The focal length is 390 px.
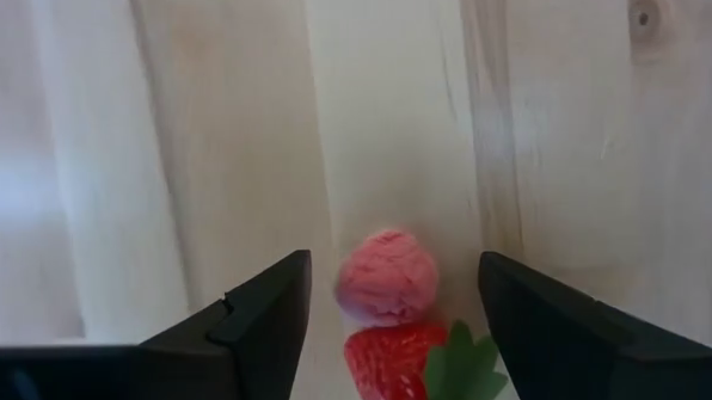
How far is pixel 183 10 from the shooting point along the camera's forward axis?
0.116 metres

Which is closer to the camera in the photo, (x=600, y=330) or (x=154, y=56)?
(x=600, y=330)

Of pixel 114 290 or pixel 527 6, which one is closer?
pixel 527 6

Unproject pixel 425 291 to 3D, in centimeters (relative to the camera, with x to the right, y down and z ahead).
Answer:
(1.9, 2.4, 10.3)

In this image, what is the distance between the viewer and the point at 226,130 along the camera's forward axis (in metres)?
0.119

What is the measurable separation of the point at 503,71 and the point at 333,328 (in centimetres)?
9.1

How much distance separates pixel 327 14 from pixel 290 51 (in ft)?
0.049

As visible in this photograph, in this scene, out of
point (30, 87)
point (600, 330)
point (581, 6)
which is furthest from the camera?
point (30, 87)

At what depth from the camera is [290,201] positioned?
0.389ft

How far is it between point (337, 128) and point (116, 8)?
7.8 centimetres

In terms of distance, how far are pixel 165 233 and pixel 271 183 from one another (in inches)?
1.53

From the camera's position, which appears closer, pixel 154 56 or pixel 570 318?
pixel 570 318

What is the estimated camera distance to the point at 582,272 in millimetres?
110

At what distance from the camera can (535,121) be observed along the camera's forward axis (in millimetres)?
108

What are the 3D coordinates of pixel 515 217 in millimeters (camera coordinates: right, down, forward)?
(46, 5, 111)

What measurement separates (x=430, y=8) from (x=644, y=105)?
0.212 feet

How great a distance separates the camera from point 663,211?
10.7 cm

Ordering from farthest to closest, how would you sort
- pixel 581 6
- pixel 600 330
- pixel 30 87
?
pixel 30 87 → pixel 581 6 → pixel 600 330

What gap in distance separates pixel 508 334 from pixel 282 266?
0.182ft

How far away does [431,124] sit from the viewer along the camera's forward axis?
11.1 cm

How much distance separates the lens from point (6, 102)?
0.126 m

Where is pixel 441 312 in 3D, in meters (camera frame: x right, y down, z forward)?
(0.024, 0.032, 0.110)

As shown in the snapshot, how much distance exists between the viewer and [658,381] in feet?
0.163
